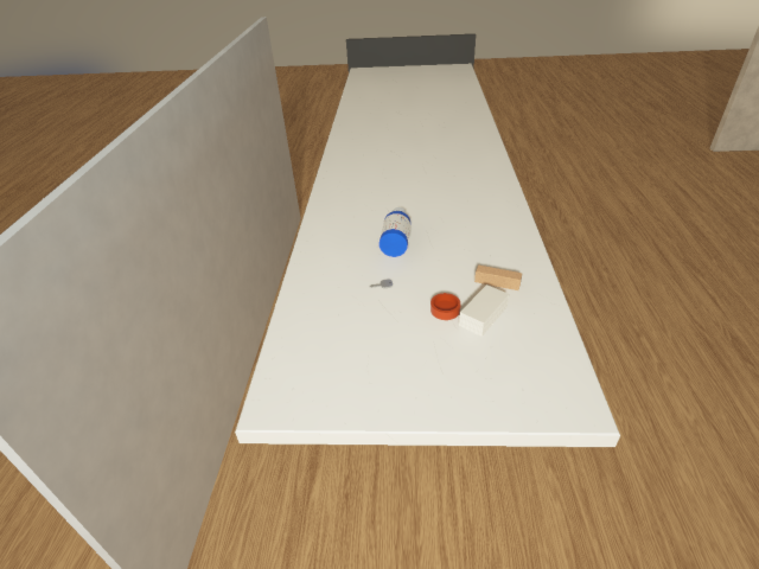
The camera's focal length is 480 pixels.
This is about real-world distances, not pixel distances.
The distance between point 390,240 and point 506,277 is 22.9 centimeters.
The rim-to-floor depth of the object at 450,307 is 1.3 centimeters.
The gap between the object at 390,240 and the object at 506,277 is 14.1 centimeters.
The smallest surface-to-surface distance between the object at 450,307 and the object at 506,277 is 6.9 centimeters.
